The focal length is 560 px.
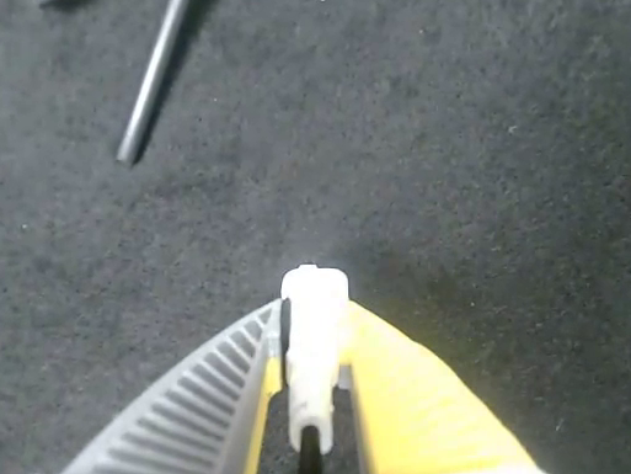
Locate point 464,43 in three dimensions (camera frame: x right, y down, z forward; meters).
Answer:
(0.037, -0.048, 0.140)

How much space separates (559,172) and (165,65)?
10.5 cm

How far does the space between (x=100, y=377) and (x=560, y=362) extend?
5.19 inches

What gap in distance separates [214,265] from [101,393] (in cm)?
5.0

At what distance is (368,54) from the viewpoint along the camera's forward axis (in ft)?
0.458

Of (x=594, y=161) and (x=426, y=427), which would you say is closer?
(x=426, y=427)

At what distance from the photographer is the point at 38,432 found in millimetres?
162

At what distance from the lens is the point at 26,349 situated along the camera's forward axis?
0.512 ft

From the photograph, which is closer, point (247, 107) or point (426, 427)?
point (426, 427)

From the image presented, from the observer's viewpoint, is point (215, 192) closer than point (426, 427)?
No

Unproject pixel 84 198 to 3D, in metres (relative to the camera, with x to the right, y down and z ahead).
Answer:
(-0.060, -0.010, 0.146)

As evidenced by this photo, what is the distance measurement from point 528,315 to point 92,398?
0.125 metres

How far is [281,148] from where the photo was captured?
14.4 cm

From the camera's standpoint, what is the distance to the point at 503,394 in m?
0.165

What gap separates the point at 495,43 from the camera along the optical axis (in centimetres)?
14.0

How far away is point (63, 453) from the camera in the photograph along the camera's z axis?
0.539ft

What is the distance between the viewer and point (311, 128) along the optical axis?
0.143m
